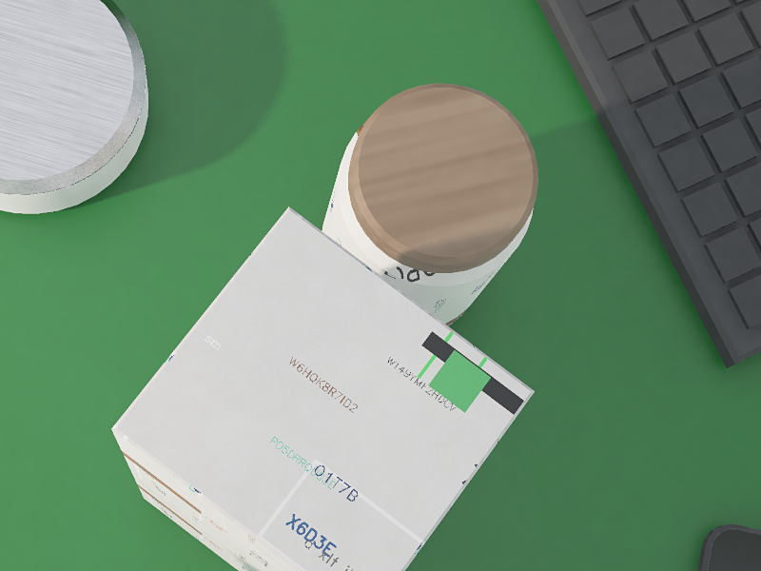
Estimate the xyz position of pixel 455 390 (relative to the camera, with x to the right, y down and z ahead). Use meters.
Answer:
(0.018, 0.025, 0.377)

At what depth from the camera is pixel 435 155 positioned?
1.564 feet

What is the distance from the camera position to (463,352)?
37.9 centimetres

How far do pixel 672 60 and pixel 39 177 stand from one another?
240 millimetres

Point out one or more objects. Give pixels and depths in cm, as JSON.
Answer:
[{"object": "box", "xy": [315, 415], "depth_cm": 37.2}]

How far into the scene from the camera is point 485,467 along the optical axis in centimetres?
57.6

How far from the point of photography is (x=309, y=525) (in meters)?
0.366

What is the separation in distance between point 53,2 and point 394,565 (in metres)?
0.280

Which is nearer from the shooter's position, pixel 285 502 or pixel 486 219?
pixel 285 502

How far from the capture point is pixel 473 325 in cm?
58.7

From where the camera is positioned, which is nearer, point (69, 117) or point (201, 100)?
point (69, 117)

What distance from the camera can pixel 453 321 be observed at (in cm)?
57.4

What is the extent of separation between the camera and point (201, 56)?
1.960 ft

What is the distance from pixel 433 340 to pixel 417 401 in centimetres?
1.5

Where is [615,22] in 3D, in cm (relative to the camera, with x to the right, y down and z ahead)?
(8.9, -10.0, 60.0)

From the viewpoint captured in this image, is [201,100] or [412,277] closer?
[412,277]

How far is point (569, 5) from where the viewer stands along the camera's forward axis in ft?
1.978

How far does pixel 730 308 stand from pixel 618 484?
7.7cm
